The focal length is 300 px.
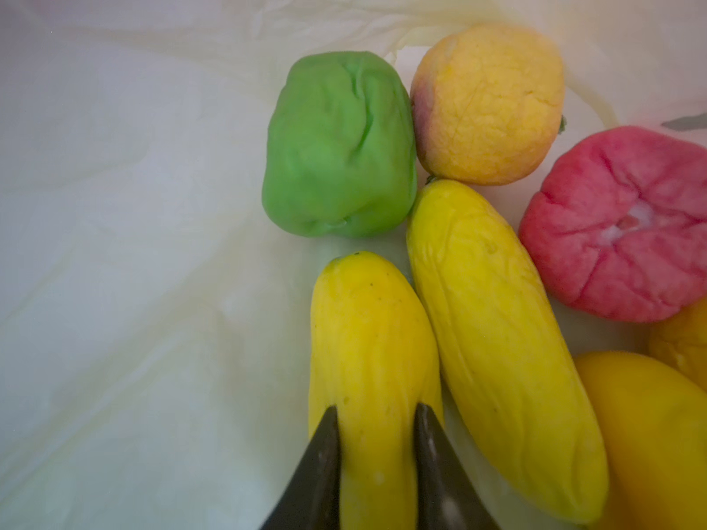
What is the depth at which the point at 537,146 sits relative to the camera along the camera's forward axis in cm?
10.9

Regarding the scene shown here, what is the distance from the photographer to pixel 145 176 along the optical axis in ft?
0.61

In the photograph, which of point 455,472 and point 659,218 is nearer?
point 455,472

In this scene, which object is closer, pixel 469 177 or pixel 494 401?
pixel 494 401

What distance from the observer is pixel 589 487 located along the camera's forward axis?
3.35 inches

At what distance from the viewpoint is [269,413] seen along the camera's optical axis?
137 millimetres

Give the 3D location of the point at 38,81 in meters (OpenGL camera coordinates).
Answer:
(-0.223, 0.122, -0.224)

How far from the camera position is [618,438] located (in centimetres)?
9.4

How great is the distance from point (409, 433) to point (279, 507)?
3.6 cm

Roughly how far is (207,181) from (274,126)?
0.279ft

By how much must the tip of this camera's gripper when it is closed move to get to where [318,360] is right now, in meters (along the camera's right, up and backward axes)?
(-0.019, 0.018, -0.007)

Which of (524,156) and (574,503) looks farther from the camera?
(524,156)

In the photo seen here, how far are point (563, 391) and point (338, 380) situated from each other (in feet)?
0.23

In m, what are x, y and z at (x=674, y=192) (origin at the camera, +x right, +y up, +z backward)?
(0.103, 0.021, -0.087)

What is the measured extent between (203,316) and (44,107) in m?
0.19

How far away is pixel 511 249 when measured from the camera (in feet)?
0.34

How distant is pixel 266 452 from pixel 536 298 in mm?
123

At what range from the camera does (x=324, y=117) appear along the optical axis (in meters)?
0.11

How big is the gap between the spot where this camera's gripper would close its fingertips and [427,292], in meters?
0.05

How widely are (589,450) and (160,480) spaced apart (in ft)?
0.53

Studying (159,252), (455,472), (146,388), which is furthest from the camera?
(159,252)

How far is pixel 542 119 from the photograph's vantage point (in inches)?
4.10

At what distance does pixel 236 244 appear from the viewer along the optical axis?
0.17m

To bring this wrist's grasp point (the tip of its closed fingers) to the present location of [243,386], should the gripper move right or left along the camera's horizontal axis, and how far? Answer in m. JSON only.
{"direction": "left", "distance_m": 0.058}

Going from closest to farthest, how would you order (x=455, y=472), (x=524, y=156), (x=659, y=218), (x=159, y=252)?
(x=455, y=472)
(x=659, y=218)
(x=524, y=156)
(x=159, y=252)

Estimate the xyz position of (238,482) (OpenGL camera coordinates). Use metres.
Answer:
(-0.047, -0.084, -0.129)

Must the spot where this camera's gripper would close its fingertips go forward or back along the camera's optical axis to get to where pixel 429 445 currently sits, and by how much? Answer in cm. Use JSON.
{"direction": "back", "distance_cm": 2.0}
